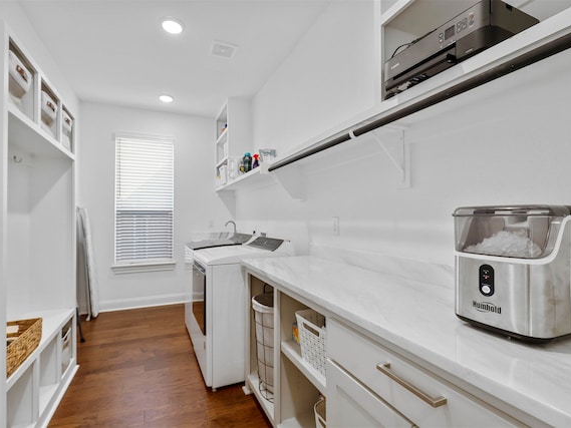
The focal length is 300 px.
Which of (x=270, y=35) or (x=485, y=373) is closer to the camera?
(x=485, y=373)

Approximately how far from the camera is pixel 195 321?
2.50 meters

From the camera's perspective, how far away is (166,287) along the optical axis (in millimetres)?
3995

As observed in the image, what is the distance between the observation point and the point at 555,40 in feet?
2.21

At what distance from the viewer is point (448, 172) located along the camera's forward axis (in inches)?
49.0

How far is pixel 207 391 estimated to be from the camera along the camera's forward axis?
2.00 m

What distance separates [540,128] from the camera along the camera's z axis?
951mm

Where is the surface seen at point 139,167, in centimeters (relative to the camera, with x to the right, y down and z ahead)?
(-194, -61, 389)

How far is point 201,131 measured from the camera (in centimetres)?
424

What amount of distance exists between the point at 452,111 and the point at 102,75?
128 inches

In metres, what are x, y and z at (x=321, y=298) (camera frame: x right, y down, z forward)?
(0.13, 0.30, 1.07)

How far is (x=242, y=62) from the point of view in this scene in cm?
281

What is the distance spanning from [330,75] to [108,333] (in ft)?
10.4

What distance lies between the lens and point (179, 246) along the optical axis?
4.05m

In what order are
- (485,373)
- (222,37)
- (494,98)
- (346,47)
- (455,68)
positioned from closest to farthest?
(485,373), (455,68), (494,98), (346,47), (222,37)

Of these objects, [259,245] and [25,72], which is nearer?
[25,72]

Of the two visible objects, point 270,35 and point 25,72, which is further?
point 270,35

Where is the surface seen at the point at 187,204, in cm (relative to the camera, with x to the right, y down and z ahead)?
(-138, -13, 412)

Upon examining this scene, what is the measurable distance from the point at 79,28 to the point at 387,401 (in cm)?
306

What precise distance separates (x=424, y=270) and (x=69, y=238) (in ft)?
7.65

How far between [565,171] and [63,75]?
3906 millimetres

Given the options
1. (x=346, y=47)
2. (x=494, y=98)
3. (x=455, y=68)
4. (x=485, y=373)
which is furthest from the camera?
(x=346, y=47)

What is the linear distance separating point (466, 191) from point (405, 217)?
31 cm
